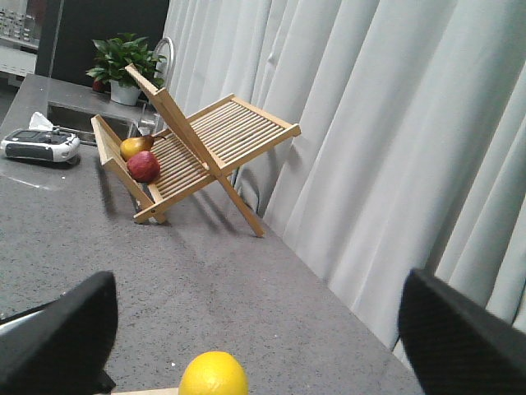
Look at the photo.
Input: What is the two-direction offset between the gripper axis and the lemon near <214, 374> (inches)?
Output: 1.8in left, 8.6in down
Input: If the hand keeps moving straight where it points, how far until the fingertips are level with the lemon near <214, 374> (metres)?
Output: Roughly 0.190m
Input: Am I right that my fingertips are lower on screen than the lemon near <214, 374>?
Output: No
